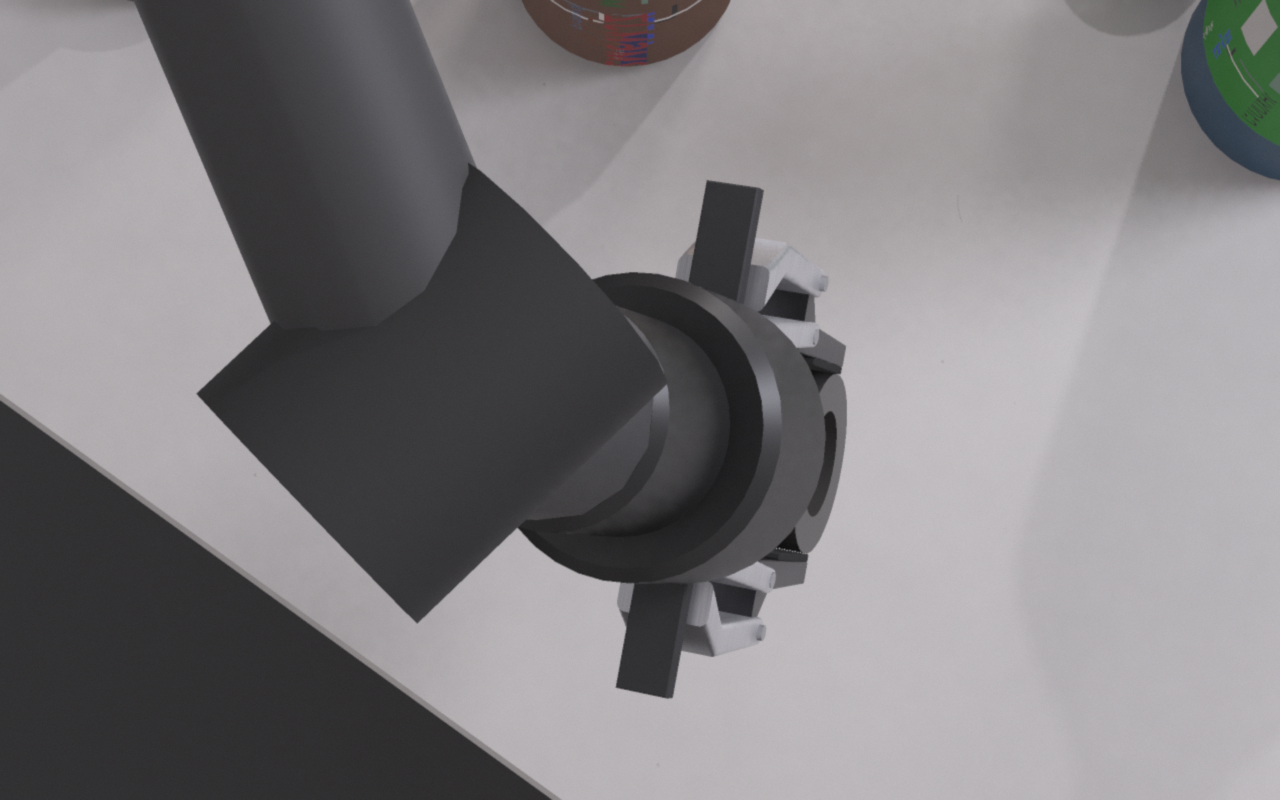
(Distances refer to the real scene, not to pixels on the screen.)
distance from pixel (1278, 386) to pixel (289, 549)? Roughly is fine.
36 centimeters
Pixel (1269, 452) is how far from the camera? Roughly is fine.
97 centimeters
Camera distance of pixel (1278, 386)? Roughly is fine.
97 centimeters
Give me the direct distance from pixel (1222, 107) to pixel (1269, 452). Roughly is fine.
13 centimeters
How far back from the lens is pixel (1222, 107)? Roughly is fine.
95 centimeters
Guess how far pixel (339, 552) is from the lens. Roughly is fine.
96 centimeters
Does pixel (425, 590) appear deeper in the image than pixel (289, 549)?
No
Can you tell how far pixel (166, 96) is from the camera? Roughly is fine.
98 centimeters
